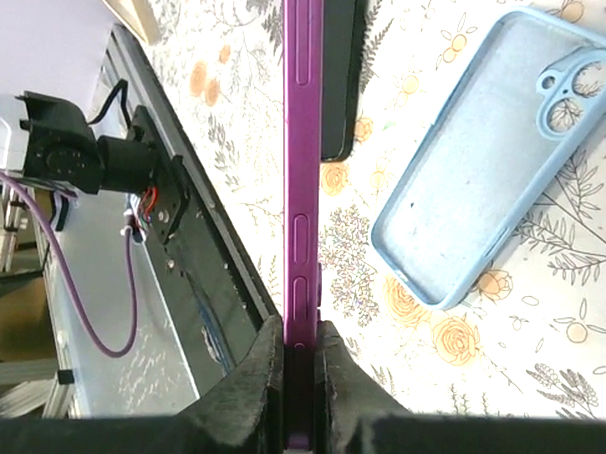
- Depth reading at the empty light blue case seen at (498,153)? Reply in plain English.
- About 9.9 inches from the camera.
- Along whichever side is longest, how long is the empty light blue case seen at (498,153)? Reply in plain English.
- It's about 6.0 inches long.
